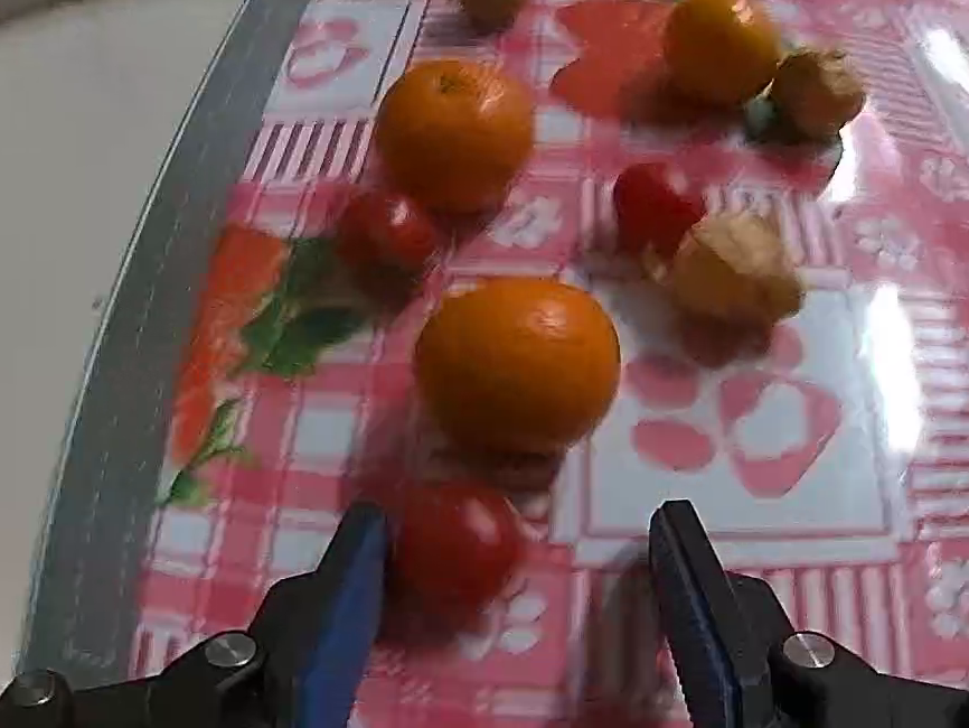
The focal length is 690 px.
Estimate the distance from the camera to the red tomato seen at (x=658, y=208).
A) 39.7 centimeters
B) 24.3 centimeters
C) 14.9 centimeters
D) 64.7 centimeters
C

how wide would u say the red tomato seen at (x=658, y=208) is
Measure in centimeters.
2.0 centimeters

